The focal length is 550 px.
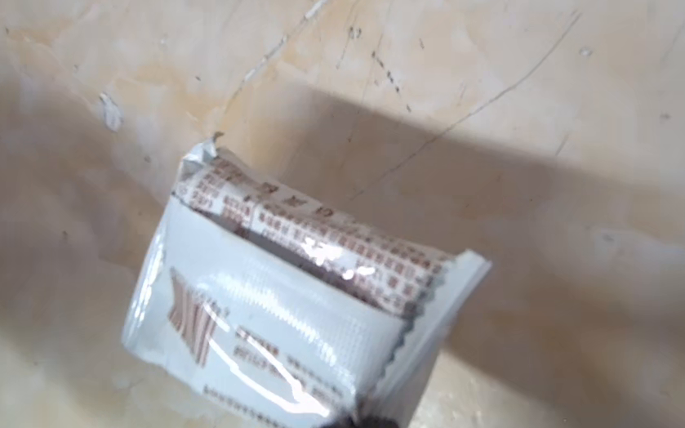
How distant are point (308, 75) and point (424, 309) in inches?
3.56

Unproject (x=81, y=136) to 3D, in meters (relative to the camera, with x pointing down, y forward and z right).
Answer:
(-0.029, 0.209, -0.099)

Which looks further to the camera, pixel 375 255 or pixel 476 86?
pixel 476 86

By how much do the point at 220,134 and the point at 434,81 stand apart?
73 millimetres

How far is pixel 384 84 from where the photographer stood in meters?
0.152

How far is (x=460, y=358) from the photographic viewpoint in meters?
0.141

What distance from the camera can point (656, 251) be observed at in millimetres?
122

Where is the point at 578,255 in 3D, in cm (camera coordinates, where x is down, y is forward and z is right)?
(0.8, 12.9, 5.6)

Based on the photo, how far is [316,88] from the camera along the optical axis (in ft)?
0.533

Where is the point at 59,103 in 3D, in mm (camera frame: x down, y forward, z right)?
(-42, 216, -112)

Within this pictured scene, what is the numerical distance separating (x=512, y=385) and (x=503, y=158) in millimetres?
51

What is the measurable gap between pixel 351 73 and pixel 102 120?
0.104 metres

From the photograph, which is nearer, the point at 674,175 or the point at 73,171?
the point at 674,175

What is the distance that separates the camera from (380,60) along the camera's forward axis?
6.03 inches

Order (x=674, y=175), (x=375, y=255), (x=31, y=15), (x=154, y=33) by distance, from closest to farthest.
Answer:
(x=375, y=255)
(x=674, y=175)
(x=154, y=33)
(x=31, y=15)

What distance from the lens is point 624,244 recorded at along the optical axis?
0.410 ft

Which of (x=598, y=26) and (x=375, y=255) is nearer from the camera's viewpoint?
(x=375, y=255)

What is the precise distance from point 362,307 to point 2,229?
0.192m

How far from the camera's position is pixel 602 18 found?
5.02 inches

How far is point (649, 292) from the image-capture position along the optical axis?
123 millimetres

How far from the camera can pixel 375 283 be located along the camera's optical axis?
0.325 feet

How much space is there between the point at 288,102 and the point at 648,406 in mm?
118

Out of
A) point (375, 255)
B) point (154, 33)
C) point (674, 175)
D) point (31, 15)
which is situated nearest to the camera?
point (375, 255)
